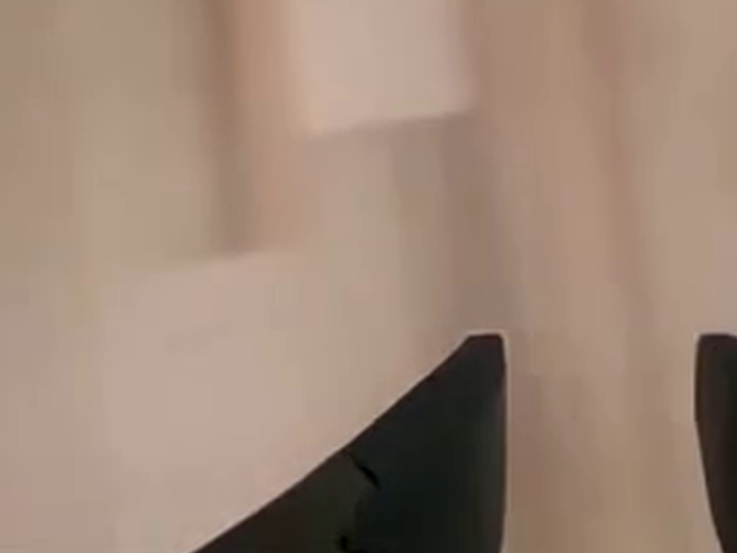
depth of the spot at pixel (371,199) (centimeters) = 22
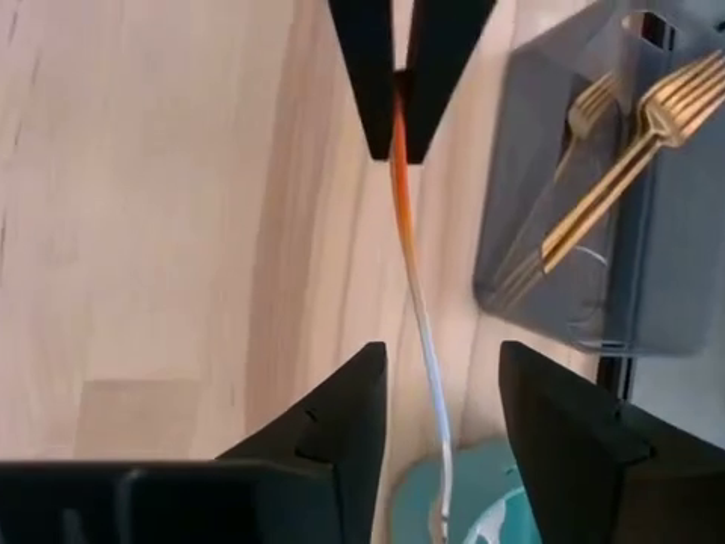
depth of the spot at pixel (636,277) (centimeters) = 35
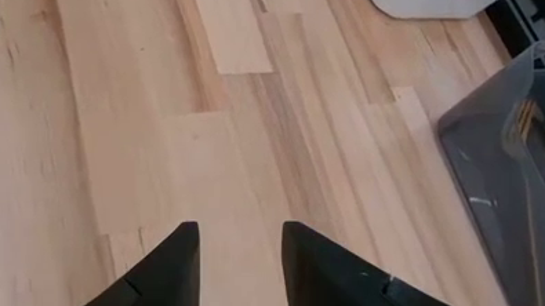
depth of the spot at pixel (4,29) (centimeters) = 24
